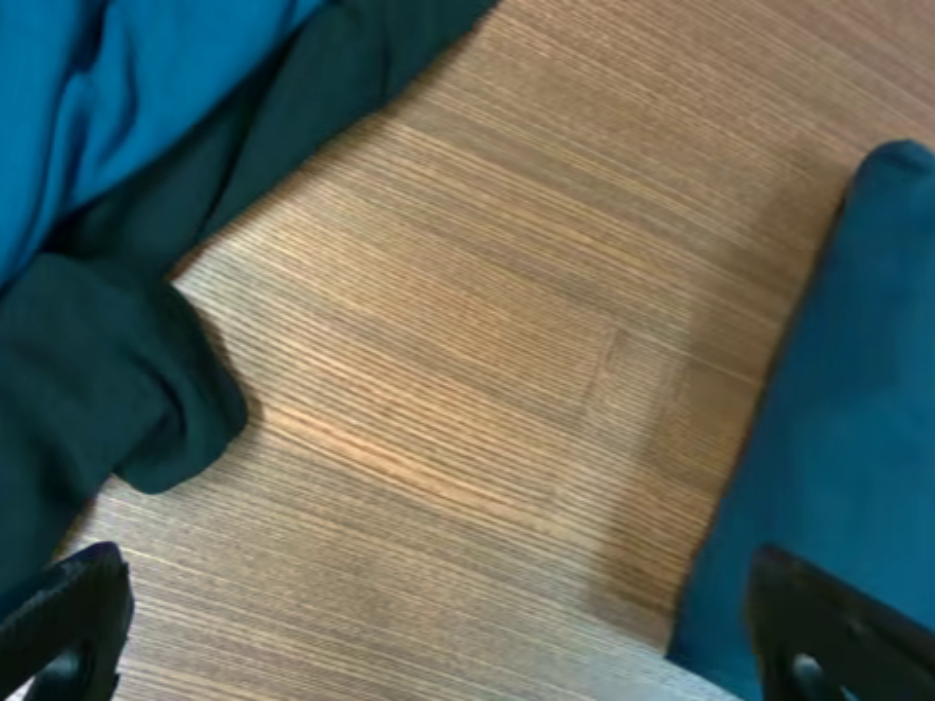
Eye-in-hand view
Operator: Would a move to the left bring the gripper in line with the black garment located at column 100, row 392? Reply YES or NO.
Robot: YES
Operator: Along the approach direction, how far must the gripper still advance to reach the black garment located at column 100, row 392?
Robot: 9.5 cm
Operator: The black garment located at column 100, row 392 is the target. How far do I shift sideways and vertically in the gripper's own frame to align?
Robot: left: 10.3 cm; down: 2.3 cm
